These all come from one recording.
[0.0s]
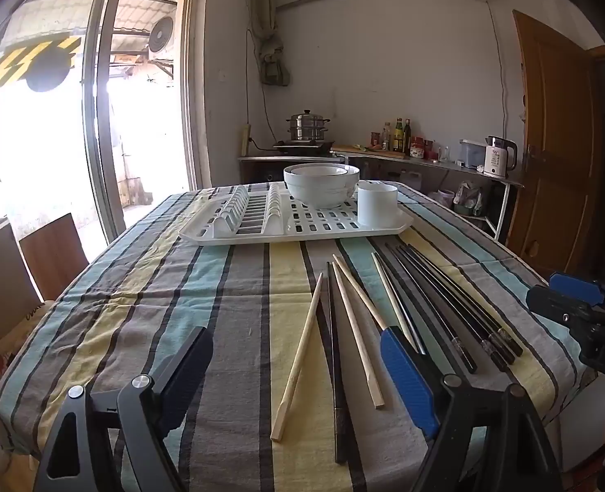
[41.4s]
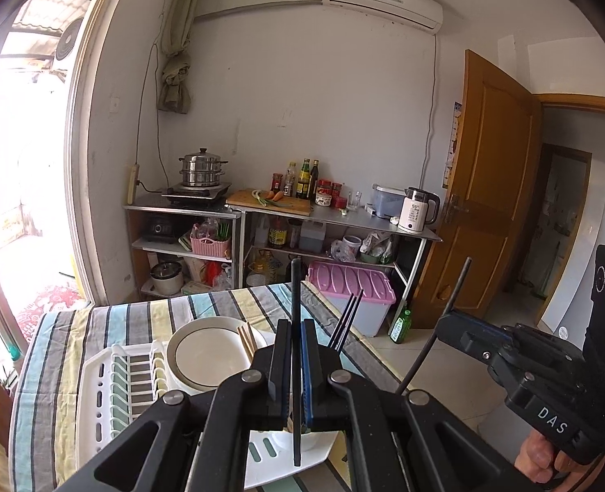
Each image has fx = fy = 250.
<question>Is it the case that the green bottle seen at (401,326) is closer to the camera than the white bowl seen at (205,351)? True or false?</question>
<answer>False.</answer>
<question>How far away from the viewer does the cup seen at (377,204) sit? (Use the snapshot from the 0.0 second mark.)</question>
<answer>Looks like 38.1 centimeters.</answer>
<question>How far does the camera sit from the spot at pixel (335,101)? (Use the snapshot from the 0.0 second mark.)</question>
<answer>Approximately 170.7 centimeters.</answer>
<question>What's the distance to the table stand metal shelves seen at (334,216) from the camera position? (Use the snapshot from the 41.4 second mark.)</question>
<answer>Maybe 135.8 centimeters.</answer>
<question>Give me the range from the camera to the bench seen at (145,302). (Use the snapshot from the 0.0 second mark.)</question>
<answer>I'd estimate 24.4 centimeters.</answer>
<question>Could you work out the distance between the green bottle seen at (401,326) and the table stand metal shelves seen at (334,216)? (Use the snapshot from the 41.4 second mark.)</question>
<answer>roughly 82.0 centimeters</answer>
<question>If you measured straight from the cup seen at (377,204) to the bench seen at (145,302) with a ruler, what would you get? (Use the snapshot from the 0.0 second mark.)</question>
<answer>Roughly 35.3 centimeters.</answer>
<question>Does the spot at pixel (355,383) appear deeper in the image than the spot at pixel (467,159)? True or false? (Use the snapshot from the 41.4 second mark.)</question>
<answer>False.</answer>
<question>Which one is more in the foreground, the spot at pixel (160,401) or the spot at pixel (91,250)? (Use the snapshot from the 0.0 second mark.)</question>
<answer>Looks like the spot at pixel (160,401).</answer>
